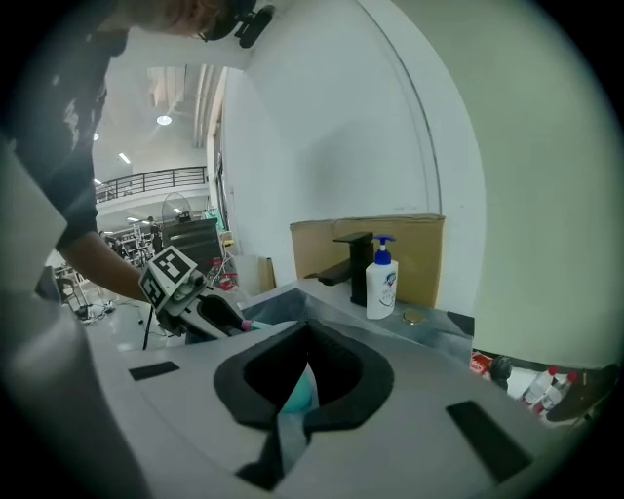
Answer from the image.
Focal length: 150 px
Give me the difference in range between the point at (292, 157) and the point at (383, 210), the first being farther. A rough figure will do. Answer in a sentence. It's 25 centimeters farther away.
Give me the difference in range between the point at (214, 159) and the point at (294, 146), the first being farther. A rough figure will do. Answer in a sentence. It's 332 centimeters farther away.
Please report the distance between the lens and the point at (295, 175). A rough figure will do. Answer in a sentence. Its depth is about 63 centimeters.
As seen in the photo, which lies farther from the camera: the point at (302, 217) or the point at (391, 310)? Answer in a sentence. The more distant is the point at (302, 217).
